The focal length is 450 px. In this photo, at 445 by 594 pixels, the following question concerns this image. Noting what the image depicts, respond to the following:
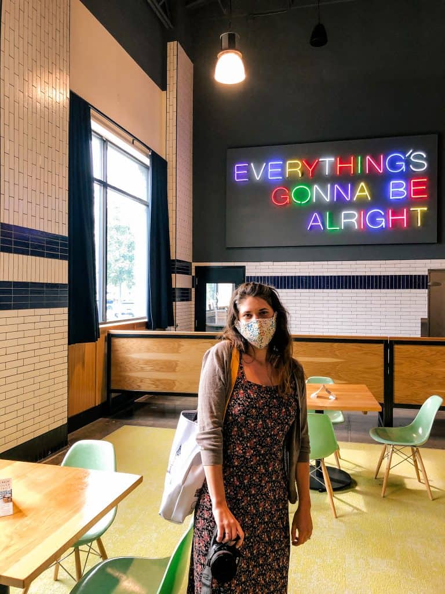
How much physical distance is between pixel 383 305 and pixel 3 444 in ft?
19.7

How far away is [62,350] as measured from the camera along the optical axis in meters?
4.66

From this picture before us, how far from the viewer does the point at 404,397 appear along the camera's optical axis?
5.07m

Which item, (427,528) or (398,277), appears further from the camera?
(398,277)

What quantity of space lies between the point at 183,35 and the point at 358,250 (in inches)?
194

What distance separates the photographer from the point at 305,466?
1.69 meters

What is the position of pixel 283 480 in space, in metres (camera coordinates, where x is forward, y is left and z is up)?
(1.60, -0.22, -0.66)

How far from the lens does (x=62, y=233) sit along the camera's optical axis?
4633mm

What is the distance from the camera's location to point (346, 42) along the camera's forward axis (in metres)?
7.76

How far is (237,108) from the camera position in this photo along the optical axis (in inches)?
324

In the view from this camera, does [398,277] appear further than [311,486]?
Yes

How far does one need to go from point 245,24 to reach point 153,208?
13.1 ft

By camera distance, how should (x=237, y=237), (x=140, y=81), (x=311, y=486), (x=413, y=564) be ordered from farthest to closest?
1. (x=237, y=237)
2. (x=140, y=81)
3. (x=311, y=486)
4. (x=413, y=564)

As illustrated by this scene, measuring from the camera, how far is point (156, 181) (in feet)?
23.6

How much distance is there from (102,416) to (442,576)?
4371mm

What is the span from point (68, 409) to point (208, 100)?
6138 millimetres

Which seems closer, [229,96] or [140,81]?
[140,81]

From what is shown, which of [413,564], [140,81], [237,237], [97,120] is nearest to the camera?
[413,564]

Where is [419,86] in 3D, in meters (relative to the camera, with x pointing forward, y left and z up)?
(7.49, -3.29, 3.51)

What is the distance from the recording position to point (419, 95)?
24.5 feet

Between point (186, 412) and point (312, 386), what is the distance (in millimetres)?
2607

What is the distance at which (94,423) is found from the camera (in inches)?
219

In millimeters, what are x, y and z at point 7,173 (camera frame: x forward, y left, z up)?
(3844, 1846, 1061)
